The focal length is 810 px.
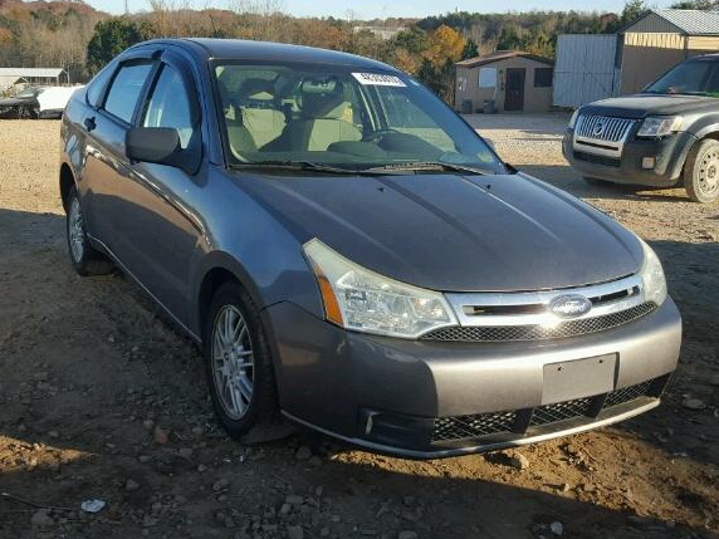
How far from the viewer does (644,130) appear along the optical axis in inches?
386

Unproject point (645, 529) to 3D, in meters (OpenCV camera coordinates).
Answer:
(1.06, 0.96, 2.98)

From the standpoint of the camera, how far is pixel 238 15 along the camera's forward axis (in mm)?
41346

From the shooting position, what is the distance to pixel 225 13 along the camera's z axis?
4154 cm

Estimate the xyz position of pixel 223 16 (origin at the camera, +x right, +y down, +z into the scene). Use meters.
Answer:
(-6.94, -12.86, 41.24)

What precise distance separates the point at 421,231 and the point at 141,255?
6.12 ft

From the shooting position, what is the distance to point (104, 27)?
54.2 m

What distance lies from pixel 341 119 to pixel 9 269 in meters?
3.25

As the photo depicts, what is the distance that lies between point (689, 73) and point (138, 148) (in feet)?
31.3

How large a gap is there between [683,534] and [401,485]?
1.06m

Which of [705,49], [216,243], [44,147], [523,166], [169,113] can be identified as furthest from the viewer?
[705,49]

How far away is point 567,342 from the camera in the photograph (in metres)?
2.97

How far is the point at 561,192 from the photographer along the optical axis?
13.5 ft

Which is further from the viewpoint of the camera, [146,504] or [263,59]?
[263,59]

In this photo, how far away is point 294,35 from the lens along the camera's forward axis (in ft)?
132

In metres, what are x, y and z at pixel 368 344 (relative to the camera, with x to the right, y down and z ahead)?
(0.03, 0.26, 2.85)

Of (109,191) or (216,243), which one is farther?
(109,191)

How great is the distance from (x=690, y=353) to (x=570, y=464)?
5.37ft

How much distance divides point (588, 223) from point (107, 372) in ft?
8.37

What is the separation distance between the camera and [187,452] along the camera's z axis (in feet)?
11.3

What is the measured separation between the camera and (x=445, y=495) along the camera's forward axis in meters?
3.17

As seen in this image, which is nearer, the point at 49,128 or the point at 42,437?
the point at 42,437

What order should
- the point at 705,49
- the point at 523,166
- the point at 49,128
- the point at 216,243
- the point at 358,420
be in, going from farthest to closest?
the point at 705,49, the point at 49,128, the point at 523,166, the point at 216,243, the point at 358,420
